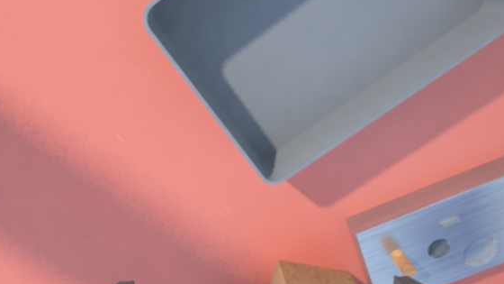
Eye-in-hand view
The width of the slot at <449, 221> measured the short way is 7 millimetres.
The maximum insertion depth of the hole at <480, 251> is 5 millimetres.
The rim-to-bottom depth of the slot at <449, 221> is 4 millimetres.
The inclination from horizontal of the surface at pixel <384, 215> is 90°.
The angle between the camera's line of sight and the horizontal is 68°.
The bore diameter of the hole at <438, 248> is 17 millimetres.
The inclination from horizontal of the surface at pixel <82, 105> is 0°.
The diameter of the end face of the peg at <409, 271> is 9 millimetres.
